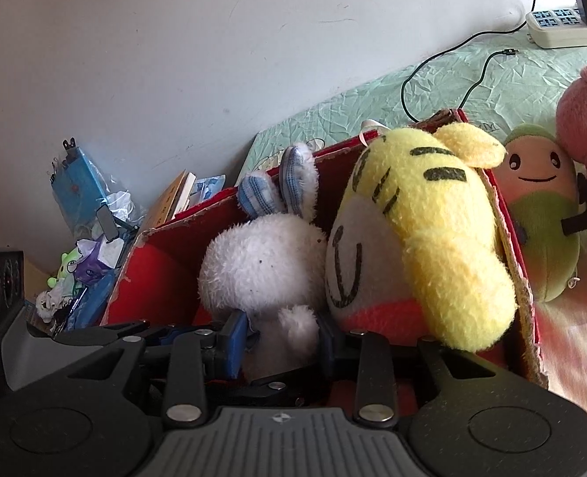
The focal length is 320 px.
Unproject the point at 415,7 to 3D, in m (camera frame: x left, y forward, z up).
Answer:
(-0.201, 0.405, 0.372)

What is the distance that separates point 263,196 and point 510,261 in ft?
0.48

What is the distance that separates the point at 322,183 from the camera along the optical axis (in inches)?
7.94

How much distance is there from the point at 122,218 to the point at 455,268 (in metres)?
0.80

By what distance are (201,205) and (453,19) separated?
0.50 m

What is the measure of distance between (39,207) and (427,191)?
1313 mm

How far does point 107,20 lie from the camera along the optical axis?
0.45 m

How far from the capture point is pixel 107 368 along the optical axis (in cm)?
7.1

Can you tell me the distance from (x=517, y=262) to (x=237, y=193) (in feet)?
0.57

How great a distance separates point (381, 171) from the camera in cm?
11.1

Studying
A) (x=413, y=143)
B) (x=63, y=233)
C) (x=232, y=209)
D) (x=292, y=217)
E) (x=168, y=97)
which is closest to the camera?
(x=413, y=143)

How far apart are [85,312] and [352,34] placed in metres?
0.75

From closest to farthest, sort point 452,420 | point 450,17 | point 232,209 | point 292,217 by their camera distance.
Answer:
point 452,420 < point 292,217 < point 232,209 < point 450,17

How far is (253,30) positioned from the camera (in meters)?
0.48

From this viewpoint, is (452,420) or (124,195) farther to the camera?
(124,195)

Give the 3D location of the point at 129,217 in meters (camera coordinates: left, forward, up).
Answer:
(0.417, 0.763, 0.053)

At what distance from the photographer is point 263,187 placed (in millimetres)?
205

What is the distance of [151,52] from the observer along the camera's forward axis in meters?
0.52

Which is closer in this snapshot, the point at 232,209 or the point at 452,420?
the point at 452,420

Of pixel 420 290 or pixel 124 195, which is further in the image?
pixel 124 195

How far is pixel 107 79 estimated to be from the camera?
1.849 feet

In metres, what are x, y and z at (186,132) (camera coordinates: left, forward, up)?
(0.232, 0.663, 0.232)

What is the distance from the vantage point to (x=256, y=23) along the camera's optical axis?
46.8 cm
